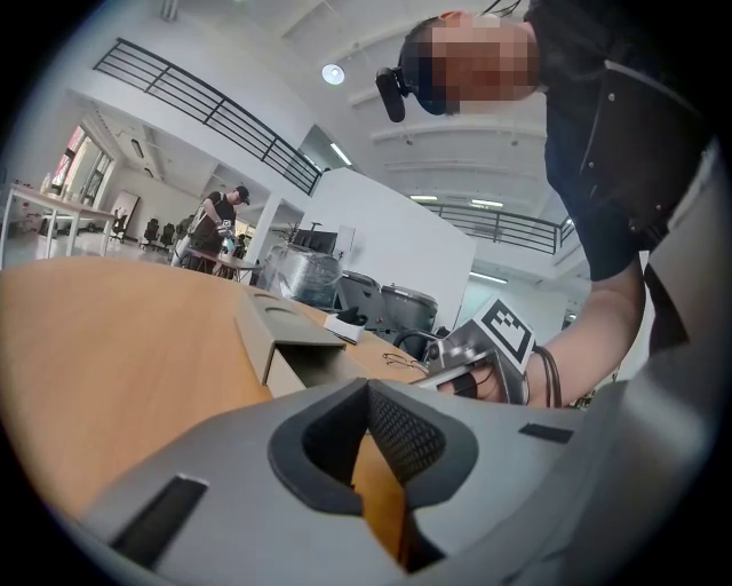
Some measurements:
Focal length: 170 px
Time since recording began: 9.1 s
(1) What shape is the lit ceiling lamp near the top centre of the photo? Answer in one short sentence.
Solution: The lamp is round.
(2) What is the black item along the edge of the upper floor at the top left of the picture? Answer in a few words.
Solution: A metal railing
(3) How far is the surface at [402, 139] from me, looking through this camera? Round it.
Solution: The depth is 5.4 m.
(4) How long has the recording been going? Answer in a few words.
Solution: 9.1 seconds
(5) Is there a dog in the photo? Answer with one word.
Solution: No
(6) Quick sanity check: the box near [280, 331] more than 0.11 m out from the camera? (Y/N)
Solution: Y
